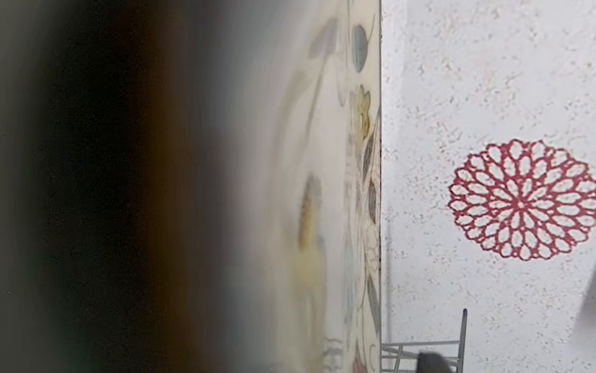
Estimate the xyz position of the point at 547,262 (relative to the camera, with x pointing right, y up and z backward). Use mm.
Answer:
(321, -90, -509)

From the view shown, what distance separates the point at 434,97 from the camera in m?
0.447

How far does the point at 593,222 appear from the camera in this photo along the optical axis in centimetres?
45.2

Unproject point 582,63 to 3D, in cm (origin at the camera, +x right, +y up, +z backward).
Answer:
(27.6, 11.2, -36.4)

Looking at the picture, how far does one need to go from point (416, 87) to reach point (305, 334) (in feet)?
1.128

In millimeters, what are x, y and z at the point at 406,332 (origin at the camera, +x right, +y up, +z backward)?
(183, -222, -699)

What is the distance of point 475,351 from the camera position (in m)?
0.658

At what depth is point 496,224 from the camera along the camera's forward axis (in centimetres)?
51.0

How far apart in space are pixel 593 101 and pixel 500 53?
0.338ft

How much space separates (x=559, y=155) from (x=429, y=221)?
0.601ft

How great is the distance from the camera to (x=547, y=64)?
37.8 cm

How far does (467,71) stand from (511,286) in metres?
0.303

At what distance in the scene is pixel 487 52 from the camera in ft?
1.296

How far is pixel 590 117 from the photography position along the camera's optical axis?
0.389m

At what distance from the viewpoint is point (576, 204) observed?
45.0cm

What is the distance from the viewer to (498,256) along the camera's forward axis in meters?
0.537
